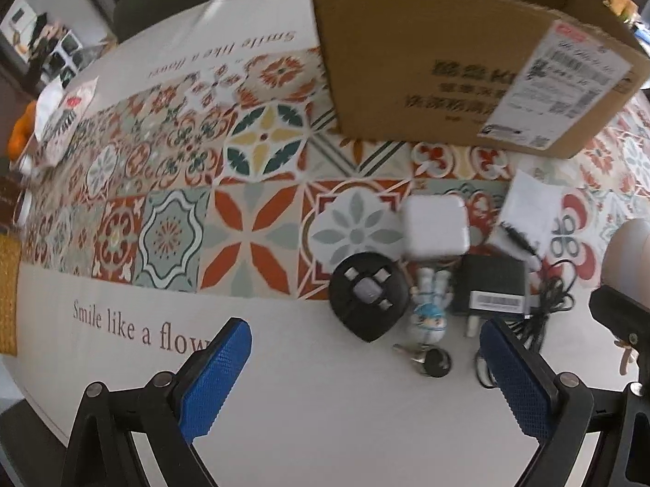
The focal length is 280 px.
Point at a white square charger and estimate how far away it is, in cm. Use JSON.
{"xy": [435, 226], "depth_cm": 18.7}
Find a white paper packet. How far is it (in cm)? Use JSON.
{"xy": [530, 208], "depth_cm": 19.9}
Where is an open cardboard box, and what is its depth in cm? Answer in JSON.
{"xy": [442, 65], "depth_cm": 14.5}
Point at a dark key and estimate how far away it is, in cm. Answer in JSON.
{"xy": [428, 357], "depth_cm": 18.3}
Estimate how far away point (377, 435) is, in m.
0.175
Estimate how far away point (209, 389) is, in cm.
7.2
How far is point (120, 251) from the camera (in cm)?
22.3
